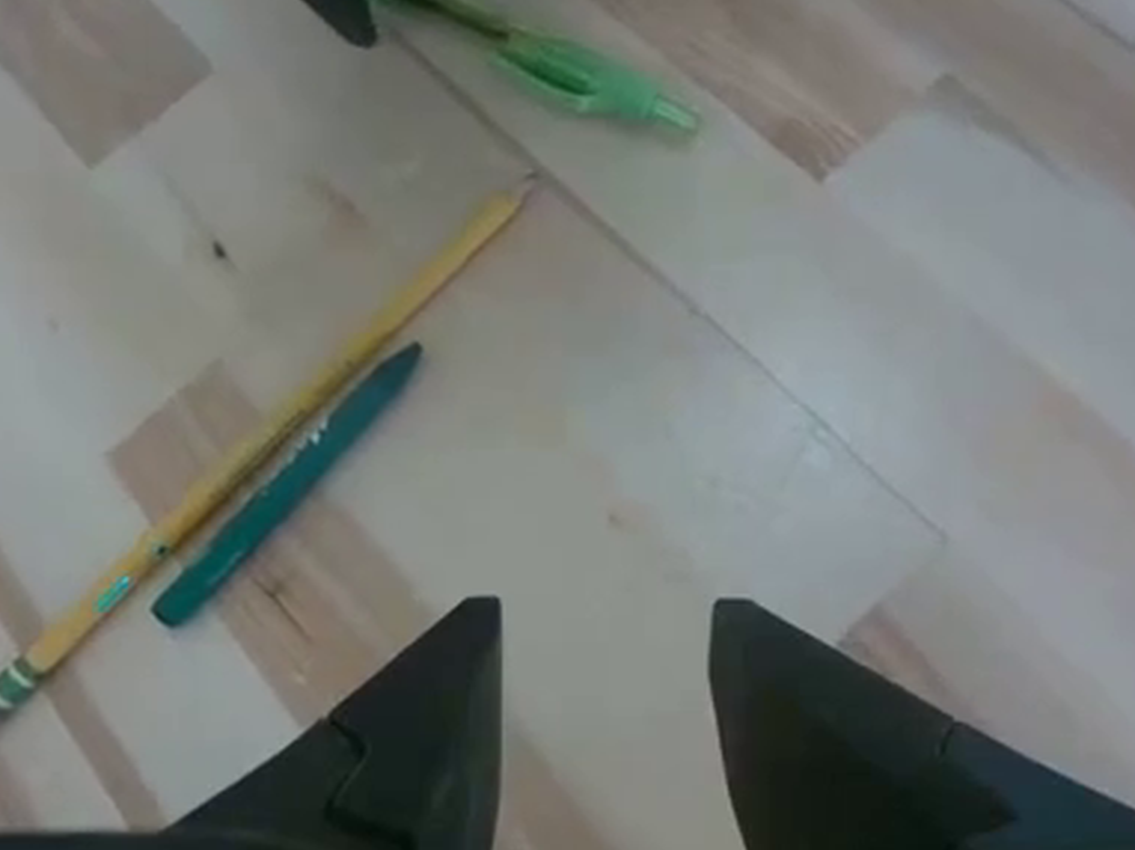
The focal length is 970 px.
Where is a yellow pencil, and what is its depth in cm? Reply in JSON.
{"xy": [10, 690], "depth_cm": 23.1}
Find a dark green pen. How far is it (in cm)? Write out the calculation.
Location: (331, 438)
Opposite edges: (161, 622), (419, 346)
Apparent span = √((419 - 161)² + (622 - 346)²) = 378 px
Real span ≈ 9.0 cm
Distance = focal length · real span / apparent span = 970 · 9.0 / 378 = 23.1 cm
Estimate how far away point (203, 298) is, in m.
0.26
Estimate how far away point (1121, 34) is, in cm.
23.6
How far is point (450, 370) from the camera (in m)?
0.24
